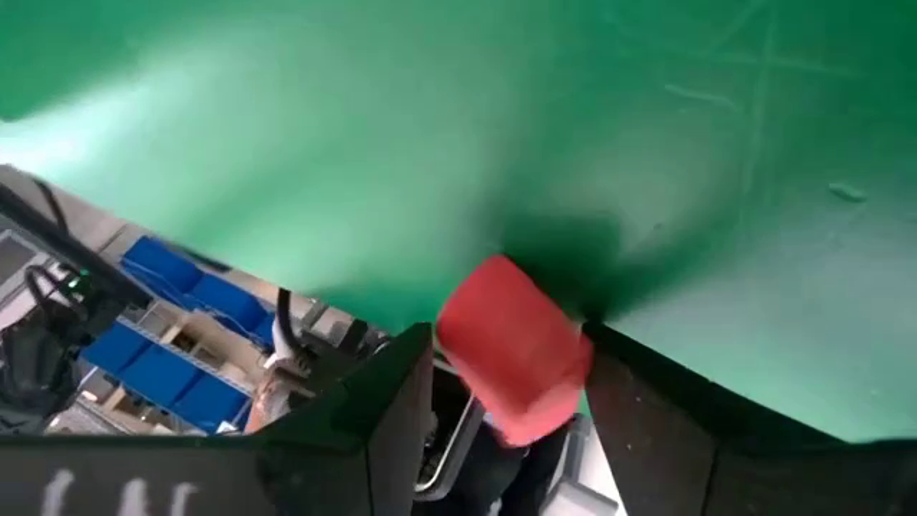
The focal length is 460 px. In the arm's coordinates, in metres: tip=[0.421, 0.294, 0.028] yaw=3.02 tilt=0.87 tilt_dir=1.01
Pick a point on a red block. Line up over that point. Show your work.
Red block: at (513, 349)
Where the gripper would land: (505, 339)
Offset right in the image: about 0.003 m
Offset up in the image: about 0.010 m, after correcting for the viewing angle (in raw pixels, the point is below the landing spot)
Image right, in the arm's axes = (cos(yaw), sin(yaw)) = (cos(3.02), sin(3.02)) = (-0.993, 0.121)
Image up, in the arm's axes = (-sin(yaw), cos(yaw)) = (-0.121, -0.993)
Move = offset right * image right + offset up * image up = 0.003 * (-0.993, 0.121) + 0.010 * (-0.121, -0.993) = (-0.004, -0.010) m
Goal = tip + move = (0.421, 0.294) + (-0.004, -0.010) = (0.417, 0.284) m
Length of the move = sqrt((-0.004)^2 + (-0.010)^2) = 0.011 m
Lined up before moving (within 0.02 m)? 0.011 < 0.02, so yes
